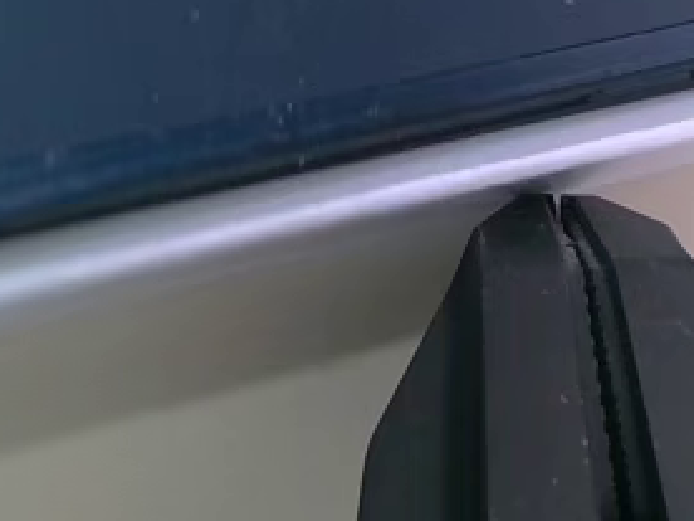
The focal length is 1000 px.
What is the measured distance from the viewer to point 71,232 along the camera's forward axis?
81 mm

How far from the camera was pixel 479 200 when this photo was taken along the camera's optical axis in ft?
0.287

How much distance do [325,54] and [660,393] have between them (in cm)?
3.8

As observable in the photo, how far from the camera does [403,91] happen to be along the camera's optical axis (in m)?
0.082

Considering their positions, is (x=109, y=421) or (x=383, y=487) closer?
(x=383, y=487)

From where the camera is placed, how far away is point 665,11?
0.085 metres

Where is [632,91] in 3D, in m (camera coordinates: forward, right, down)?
(0.087, 0.026, -0.015)

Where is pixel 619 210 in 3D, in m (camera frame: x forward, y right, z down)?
(0.081, 0.023, -0.004)

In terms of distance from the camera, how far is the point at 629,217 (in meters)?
0.079

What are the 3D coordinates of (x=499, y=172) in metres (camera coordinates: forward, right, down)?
(0.085, 0.013, -0.008)

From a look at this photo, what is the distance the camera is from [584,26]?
0.084 m

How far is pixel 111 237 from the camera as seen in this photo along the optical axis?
8.1cm

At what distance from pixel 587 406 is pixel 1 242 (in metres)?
0.046

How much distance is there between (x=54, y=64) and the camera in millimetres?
79

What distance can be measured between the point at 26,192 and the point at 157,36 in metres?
0.016

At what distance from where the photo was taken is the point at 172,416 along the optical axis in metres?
0.093

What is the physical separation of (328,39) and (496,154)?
0.058 ft

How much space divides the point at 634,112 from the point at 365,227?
0.027 meters
